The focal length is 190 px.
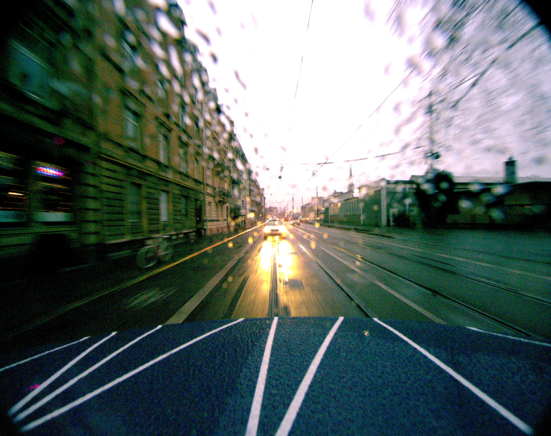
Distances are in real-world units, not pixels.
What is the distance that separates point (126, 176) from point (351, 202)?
32.4 m

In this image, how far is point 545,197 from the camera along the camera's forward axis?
14842 mm

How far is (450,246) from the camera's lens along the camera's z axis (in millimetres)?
9189

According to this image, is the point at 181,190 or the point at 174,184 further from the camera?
the point at 181,190

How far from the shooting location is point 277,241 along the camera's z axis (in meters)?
14.8

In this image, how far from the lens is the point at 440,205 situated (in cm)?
1730

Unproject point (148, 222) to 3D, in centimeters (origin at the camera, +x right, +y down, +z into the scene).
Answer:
(-683, 10, 1030)

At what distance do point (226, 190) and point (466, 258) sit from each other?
2544 cm

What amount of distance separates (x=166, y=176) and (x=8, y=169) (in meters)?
5.85

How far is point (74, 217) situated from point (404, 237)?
16652 mm

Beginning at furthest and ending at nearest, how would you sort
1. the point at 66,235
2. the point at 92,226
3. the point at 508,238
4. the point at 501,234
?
the point at 501,234, the point at 508,238, the point at 92,226, the point at 66,235

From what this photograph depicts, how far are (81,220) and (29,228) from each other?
132 centimetres

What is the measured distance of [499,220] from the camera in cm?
1618

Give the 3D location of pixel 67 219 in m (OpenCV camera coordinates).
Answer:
(-7.18, -0.01, 6.64)

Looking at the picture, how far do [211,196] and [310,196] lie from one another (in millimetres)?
35345

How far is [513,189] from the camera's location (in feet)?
50.1

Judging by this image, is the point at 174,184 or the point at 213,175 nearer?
the point at 174,184

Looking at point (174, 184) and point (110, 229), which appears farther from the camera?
point (174, 184)

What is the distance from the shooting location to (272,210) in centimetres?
7987

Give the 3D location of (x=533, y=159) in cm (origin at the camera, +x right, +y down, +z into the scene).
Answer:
(997, -234, 752)

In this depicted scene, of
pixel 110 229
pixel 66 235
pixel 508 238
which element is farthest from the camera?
pixel 508 238

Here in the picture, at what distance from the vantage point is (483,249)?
26.8ft

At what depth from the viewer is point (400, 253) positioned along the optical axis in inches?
317
